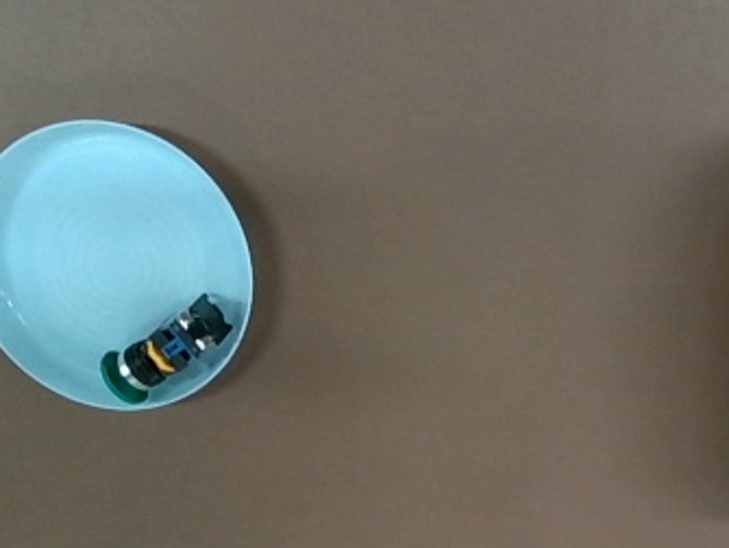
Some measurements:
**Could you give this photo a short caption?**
Push-button switch resting on a plate

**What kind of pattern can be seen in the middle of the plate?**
Faint concentric rings

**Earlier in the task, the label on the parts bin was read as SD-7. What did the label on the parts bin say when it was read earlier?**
The parts bin label said SD-7.

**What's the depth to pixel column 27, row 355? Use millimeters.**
575

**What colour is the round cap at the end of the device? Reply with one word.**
Green

